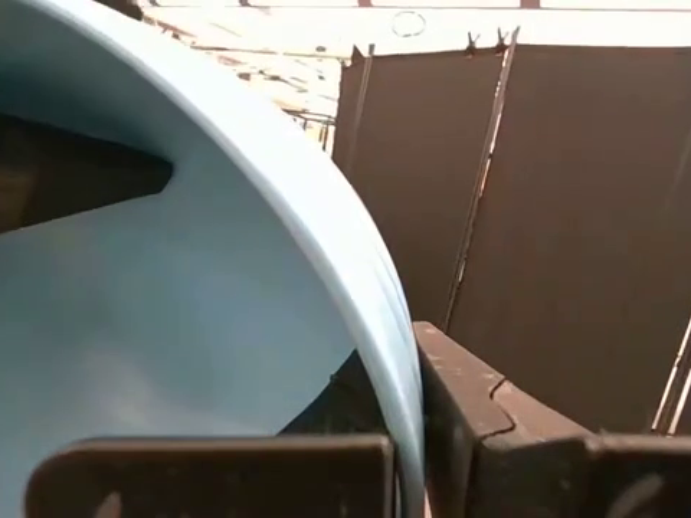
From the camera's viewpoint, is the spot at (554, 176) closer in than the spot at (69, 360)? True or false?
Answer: False
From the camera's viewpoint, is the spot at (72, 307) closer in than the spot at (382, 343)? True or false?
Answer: False
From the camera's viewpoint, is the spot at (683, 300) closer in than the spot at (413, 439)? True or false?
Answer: False
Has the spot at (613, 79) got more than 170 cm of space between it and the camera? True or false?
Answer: False
